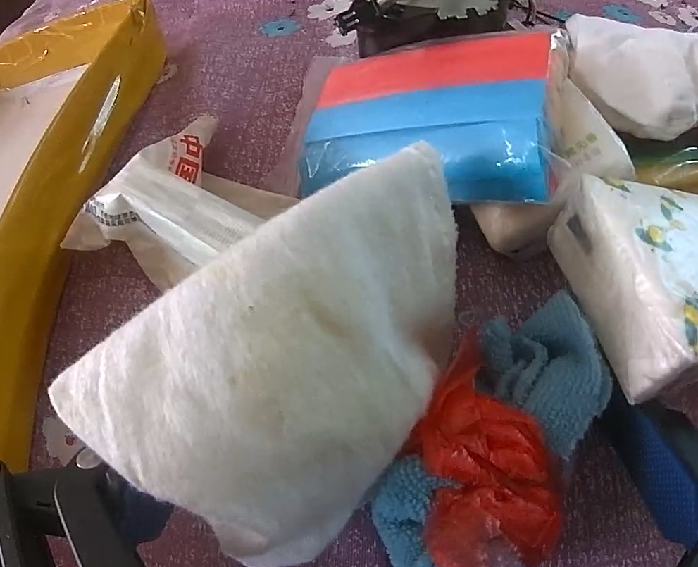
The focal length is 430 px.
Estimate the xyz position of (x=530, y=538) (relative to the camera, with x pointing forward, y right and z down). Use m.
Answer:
(0.065, 0.031, 0.049)

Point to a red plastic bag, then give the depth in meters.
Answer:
(491, 489), 0.070 meters

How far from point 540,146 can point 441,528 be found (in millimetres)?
83

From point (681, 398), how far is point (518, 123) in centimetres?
9.3

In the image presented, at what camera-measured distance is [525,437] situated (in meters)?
0.073

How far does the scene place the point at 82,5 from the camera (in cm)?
28.8

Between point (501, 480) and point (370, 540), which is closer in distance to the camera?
point (501, 480)

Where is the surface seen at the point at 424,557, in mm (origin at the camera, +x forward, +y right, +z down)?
(69, 12, 52)

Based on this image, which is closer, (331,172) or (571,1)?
(331,172)

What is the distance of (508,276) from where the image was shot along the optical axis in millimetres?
121

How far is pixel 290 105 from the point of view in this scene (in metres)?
0.167

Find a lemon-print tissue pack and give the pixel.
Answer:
[675, 285]

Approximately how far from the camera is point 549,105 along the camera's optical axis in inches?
3.62

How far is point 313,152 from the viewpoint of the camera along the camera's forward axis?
0.427ft

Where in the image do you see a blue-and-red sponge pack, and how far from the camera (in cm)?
[435, 116], 10.4 cm

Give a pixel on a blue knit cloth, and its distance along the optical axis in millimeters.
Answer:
(527,377), 82 millimeters

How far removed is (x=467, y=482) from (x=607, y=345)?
45mm

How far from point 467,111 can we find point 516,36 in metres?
0.031

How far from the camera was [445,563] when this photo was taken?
2.58 inches

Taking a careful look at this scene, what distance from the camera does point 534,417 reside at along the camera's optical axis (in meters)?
0.077
